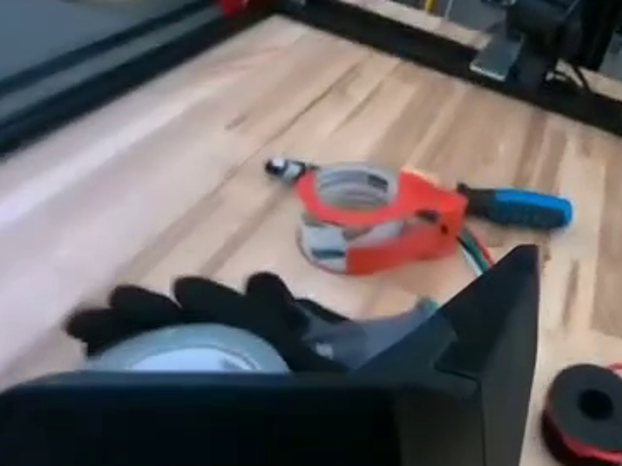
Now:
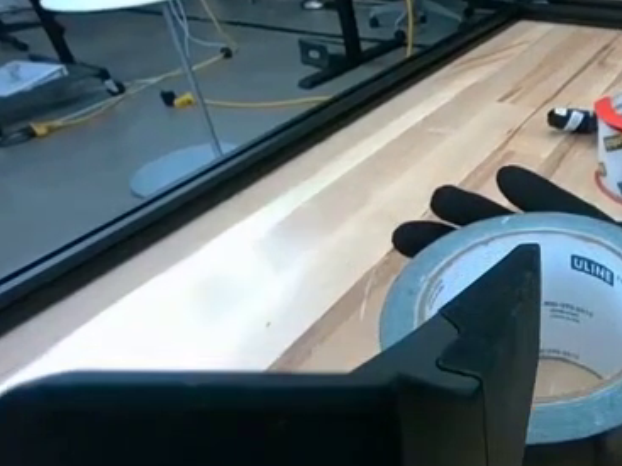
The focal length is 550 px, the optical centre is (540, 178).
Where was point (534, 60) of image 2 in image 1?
[275, 77]
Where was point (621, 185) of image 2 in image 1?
[313, 252]
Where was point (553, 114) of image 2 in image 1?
[271, 163]
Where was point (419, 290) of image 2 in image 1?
hidden
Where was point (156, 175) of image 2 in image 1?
out of view
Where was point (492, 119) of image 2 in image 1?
[212, 153]
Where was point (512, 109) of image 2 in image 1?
[237, 141]
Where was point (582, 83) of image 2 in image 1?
[315, 116]
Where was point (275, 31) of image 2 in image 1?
out of view
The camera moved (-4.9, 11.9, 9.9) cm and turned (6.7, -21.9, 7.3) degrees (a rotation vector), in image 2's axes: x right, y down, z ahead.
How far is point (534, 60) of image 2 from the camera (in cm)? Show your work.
Match in image 1: (275, 77)
Lens distortion: small
Without the rotation = (275, 77) rotated by (-6.7, 21.9, -7.3) degrees = (499, 168)
Parallax in y = 168 - 60 = 108 px
Pixels from centre = 168 - 178 = -10 px
Depth = (focal length · move down - pixels from centre · move ahead) / parallax = (550 · 11.9 - (-10) · 9.9) / 108 = (6545 - (-99)) / 108 = 6644 / 108 = 61.5 cm
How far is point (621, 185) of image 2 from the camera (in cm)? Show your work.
Match in image 1: (313, 252)
Lens distortion: small
Without the rotation = (313, 252) rotated by (-6.7, 21.9, -7.3) degrees = (546, 325)
Parallax in y = 325 - 185 = 140 px
Pixels from centre = 325 - 178 = 147 px
Depth = (focal length · move down - pixels from centre · move ahead) / parallax = (550 · 11.9 - 147 · 9.9) / 140 = (6545 - 1455.3) / 140 = 5089.7 / 140 = 36.4 cm
